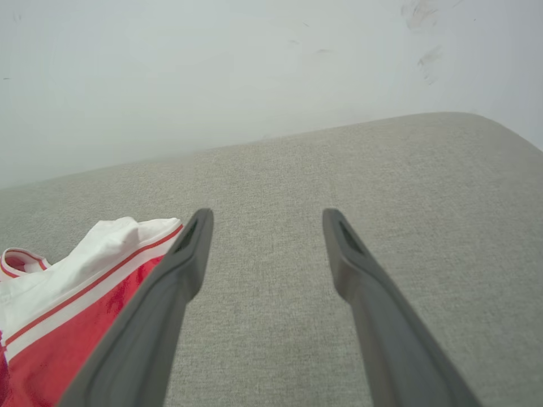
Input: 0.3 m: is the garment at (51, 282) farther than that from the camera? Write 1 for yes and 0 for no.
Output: 0
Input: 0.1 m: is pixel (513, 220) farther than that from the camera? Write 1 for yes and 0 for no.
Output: 1
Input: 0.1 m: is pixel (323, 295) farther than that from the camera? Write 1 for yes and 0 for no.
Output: 1
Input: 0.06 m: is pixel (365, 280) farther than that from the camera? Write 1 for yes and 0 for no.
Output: 1
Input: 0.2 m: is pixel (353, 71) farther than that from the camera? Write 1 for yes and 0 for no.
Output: 1
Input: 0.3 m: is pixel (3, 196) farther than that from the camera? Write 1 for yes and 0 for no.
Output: 1
